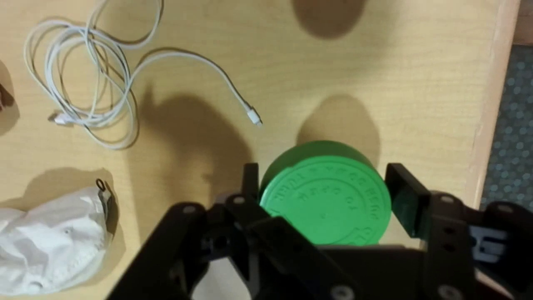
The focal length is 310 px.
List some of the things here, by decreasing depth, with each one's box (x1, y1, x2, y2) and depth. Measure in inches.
white charging cable: [24, 0, 262, 150], 14.6 in
white plastic bag: [0, 180, 112, 295], 14.5 in

